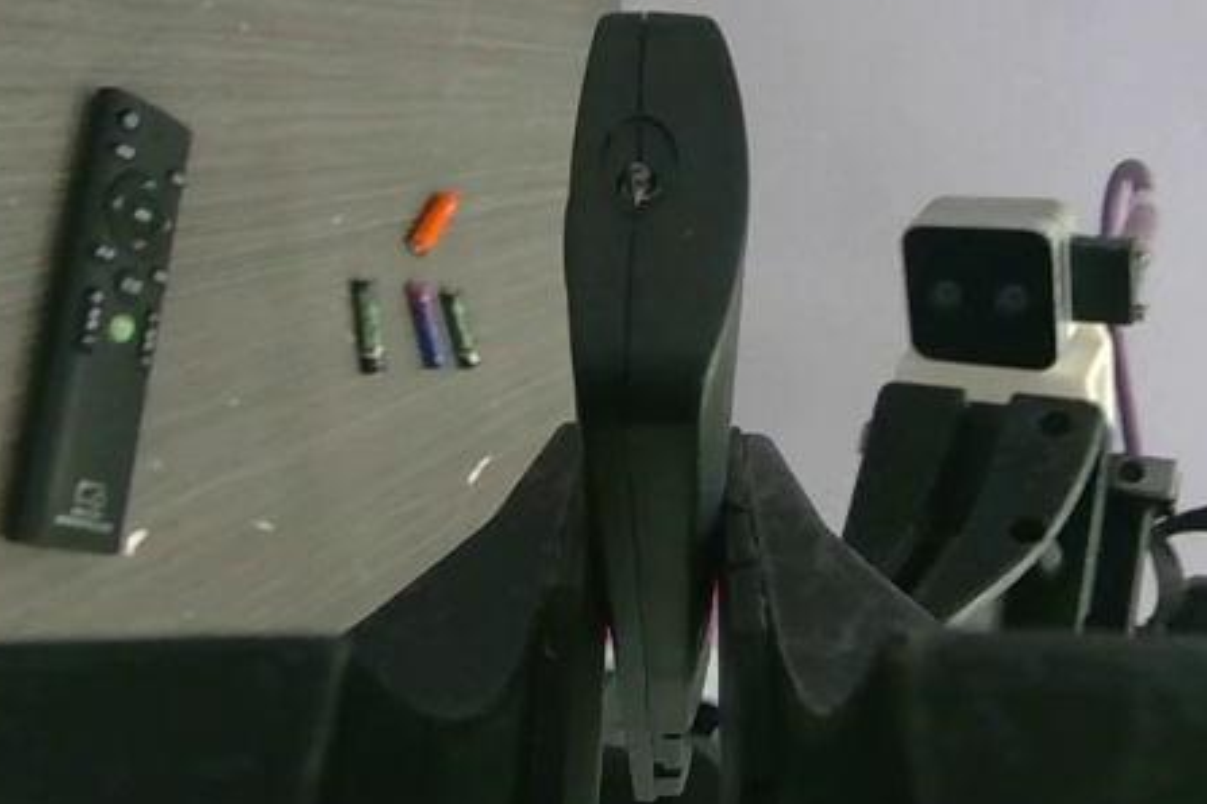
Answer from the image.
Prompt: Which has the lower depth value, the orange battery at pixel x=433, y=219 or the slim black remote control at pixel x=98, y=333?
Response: the slim black remote control

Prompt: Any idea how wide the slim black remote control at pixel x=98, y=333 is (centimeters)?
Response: 3.5 cm

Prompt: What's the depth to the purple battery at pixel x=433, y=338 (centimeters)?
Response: 57.6 cm

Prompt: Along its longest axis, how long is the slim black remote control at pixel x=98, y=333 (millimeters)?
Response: 149 mm

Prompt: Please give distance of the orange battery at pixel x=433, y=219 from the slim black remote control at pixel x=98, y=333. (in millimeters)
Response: 222 mm

